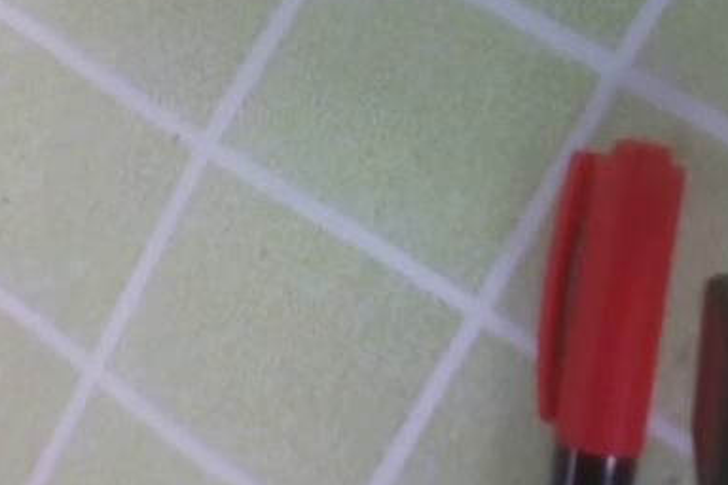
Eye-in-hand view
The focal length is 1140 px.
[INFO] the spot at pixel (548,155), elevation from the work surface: 0 cm
